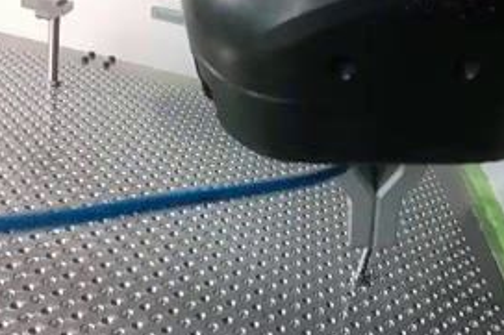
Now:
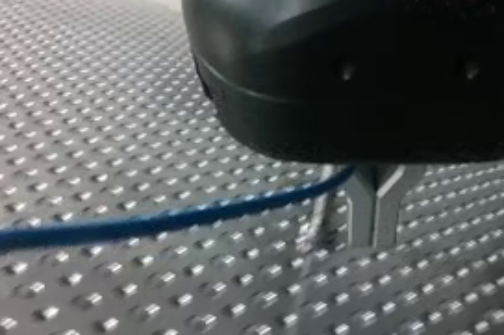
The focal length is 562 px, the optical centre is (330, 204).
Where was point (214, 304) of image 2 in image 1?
[318, 317]
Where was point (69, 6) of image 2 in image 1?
[146, 89]
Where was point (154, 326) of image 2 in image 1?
[296, 328]
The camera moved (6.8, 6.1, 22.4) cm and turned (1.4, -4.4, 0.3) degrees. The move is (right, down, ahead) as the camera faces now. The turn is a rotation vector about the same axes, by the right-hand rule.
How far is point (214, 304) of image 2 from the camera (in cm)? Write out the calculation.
Same point in image 1: (318, 317)
Lens distortion: small
With the camera's turn undone = (318, 317) rotated by (-1.4, 4.4, -0.3) degrees = (362, 331)
Disparity in x = 362 - 214 = 148 px
Pixels from centre = 362 - 330 = 32 px
Depth = (focal length · move right - pixels from centre · move ahead) / disparity = (562 · 6.8 - 32 · 22.4) / 148 = (3821.6 - 716.8) / 148 = 3104.8 / 148 = 21.0 cm
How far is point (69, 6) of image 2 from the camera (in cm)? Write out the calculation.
Same point in image 1: (146, 89)
Lens distortion: small
With the camera's turn undone = (146, 89) rotated by (-1.4, 4.4, -0.3) degrees = (193, 106)
Disparity in x = 193 - 69 = 124 px
Pixels from centre = 193 - 330 = -137 px
Depth = (focal length · move right - pixels from centre · move ahead) / disparity = (562 · 6.8 - (-137) · 22.4) / 124 = (3821.6 - (-3068.8)) / 124 = 6890.4 / 124 = 55.6 cm
